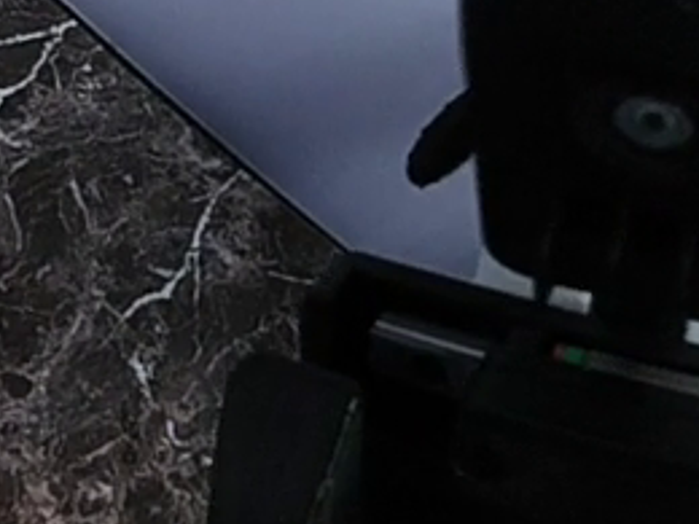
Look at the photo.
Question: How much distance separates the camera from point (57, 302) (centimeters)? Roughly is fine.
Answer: Depth: 50 centimeters.

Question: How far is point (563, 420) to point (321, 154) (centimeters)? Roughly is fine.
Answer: About 64 centimeters.

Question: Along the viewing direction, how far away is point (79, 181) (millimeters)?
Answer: 571 millimeters, roughly.

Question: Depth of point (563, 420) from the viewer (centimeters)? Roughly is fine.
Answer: 12 centimeters.

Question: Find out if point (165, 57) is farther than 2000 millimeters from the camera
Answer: No.

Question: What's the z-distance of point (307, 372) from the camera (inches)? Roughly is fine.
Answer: I'd estimate 5 inches.

